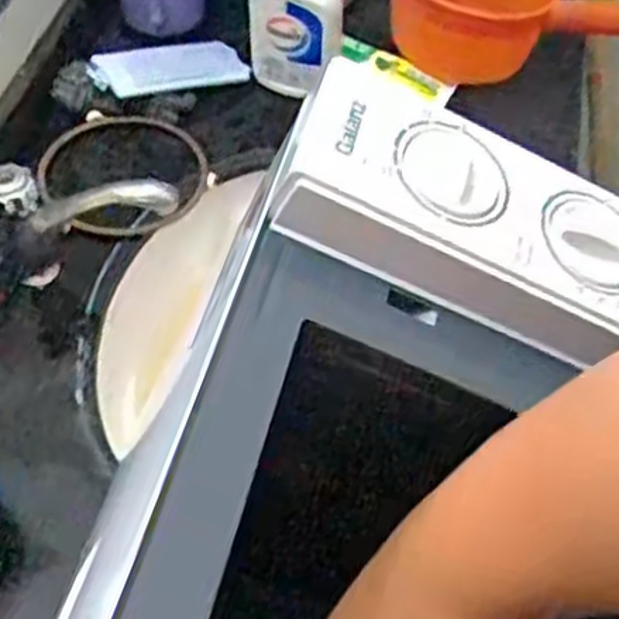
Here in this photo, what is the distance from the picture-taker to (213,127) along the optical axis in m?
0.922

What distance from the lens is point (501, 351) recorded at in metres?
0.419

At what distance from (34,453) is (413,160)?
0.456 metres

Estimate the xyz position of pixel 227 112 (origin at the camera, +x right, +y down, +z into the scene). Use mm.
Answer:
(-80, -196, 929)

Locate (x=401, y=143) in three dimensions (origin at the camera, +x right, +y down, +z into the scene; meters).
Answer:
(0.040, -0.072, 0.401)

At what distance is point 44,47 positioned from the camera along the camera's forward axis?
2.883ft

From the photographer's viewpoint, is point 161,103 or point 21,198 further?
point 161,103

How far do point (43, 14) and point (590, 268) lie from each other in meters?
0.849

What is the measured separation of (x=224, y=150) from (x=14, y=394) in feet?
1.015

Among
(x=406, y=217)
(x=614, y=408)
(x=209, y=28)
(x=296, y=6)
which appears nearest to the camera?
(x=614, y=408)

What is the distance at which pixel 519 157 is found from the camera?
1.379 ft

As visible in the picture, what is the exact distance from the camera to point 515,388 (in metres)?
0.429

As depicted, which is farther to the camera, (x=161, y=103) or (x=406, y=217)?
(x=161, y=103)

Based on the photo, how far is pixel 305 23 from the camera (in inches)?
34.05

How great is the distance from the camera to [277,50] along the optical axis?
90.0cm

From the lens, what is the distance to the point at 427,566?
0.328 m

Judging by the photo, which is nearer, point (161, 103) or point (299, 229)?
point (299, 229)

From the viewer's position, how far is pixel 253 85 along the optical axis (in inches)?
36.92

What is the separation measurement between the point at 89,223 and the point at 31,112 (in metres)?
0.140

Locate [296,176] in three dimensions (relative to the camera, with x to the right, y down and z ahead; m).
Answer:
(-0.005, -0.053, 0.375)

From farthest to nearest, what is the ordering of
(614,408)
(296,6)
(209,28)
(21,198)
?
(209,28), (296,6), (21,198), (614,408)

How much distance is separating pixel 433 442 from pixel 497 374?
0.157 feet

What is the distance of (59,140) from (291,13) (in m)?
0.249
